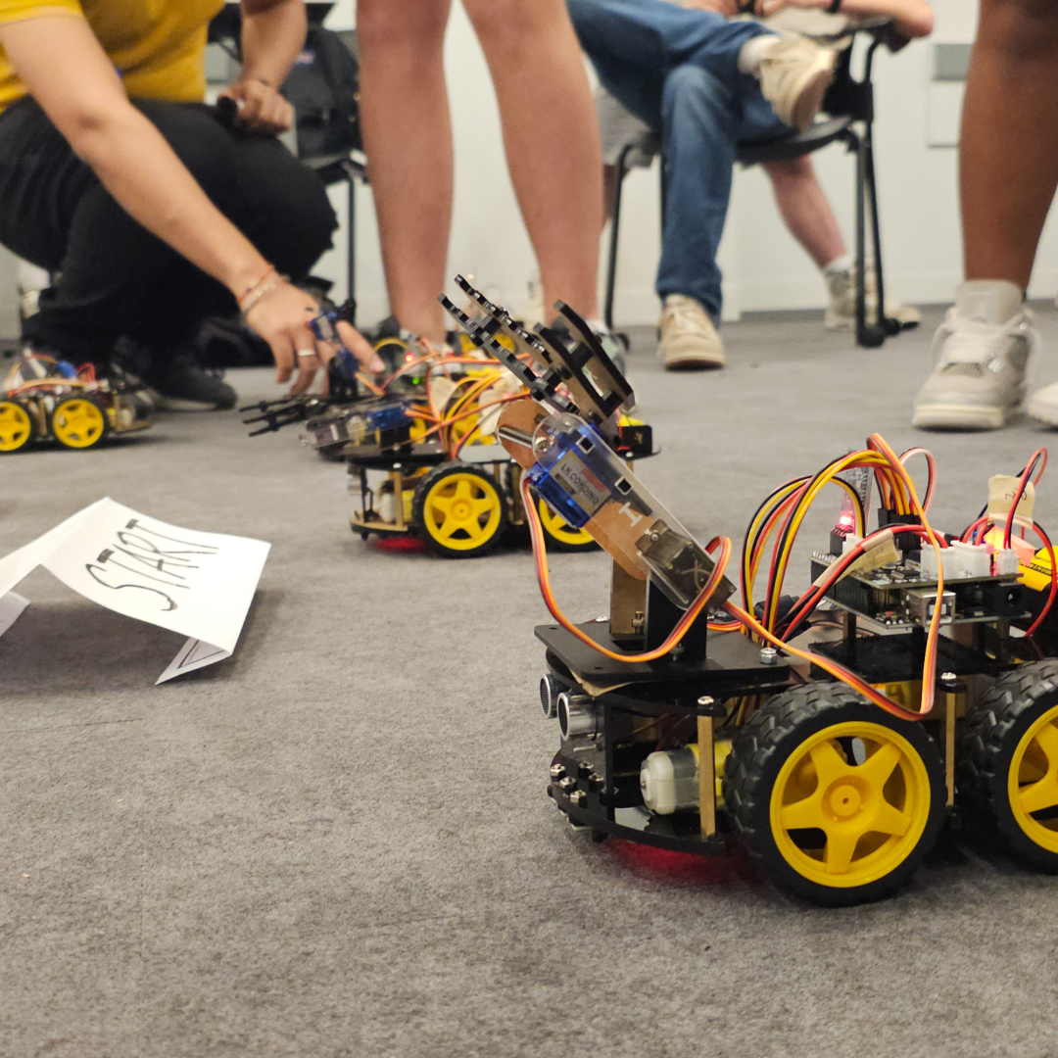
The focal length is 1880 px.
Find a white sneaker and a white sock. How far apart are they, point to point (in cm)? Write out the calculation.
White sneaker: pixel (976, 368), depth ≈ 175.0 cm
White sock: pixel (988, 301), depth ≈ 176.0 cm
Offset across the image ≈ 6.6 cm
Depth offset = 176.0 - 175.0 = 1.0 cm
Distance = √(offset across the image² + depth offset²) = √(6.6² + 1.0²) = 6.7 cm
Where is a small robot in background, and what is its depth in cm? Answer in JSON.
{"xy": [427, 447], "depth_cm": 143.7}
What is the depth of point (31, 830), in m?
1.035
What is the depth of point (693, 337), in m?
2.449
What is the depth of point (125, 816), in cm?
104.5
